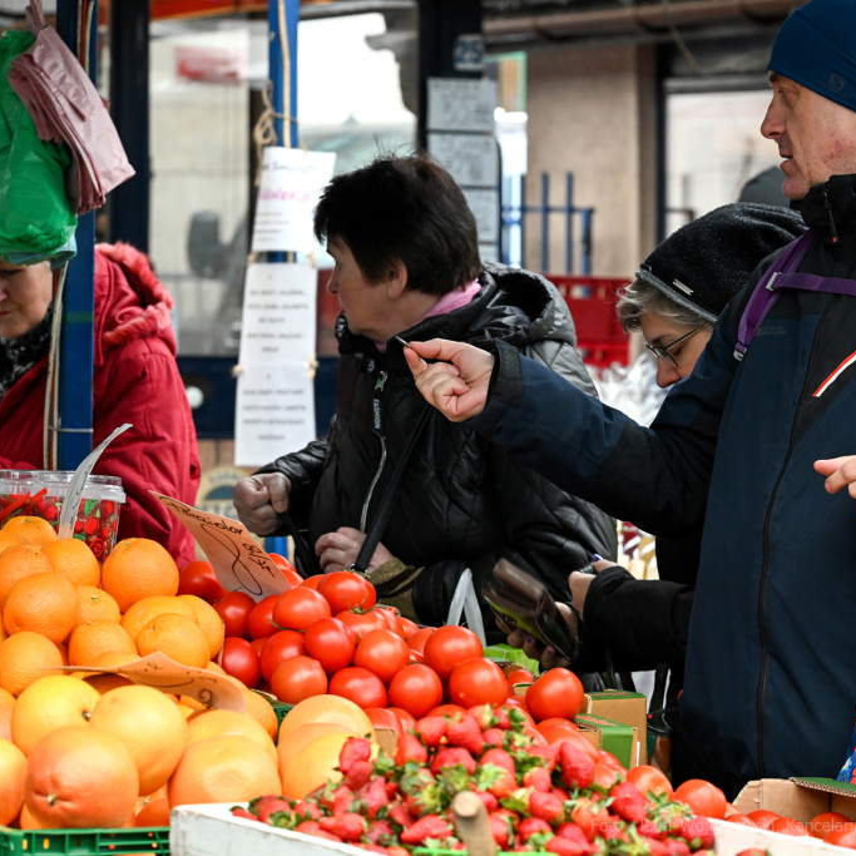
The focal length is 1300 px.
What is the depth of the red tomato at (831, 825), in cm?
180.0
